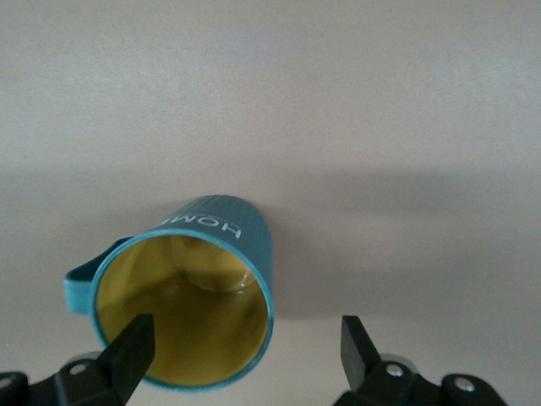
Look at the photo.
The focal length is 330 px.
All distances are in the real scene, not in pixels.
Q1. How far are the point at [365, 323] and the point at [54, 93] from each other? Roughly is fine.
A1. 278 millimeters

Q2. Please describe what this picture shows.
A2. A blue mug with a yellow interior lies on its side on a plain pale surface, with two black gripper fingers visible at the bottom of the view.

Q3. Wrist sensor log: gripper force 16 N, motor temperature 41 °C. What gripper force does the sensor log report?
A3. The reported gripper force is 16 N.

Q4. Give the 3D distance separating the cup seen at [190, 292] and the point at [297, 201]. Roughly is fine.
A4. 102 millimeters

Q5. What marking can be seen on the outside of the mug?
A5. White lettering is printed on the outside of the mug.

Q6. Tell me the distance from the camera to the cup seen at [190, 292]. Roughly is fine.
A6. 239 millimeters

